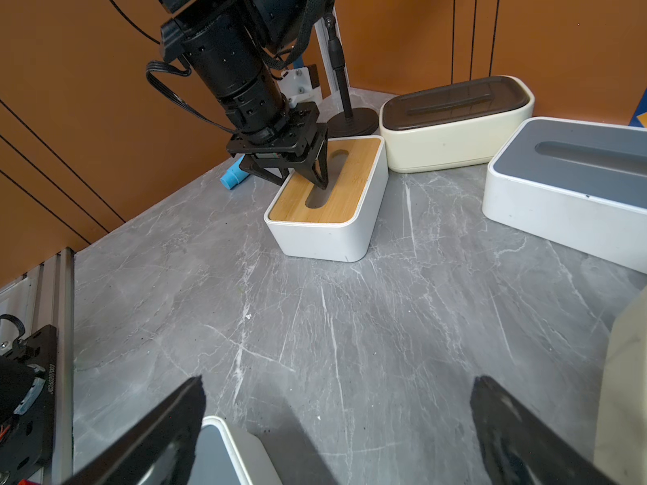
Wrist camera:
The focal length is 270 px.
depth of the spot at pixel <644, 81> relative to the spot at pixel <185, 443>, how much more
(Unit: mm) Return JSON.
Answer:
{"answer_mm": 244}
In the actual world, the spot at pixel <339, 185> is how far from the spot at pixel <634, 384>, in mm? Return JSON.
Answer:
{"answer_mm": 298}
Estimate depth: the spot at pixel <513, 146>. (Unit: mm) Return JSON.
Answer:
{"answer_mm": 301}
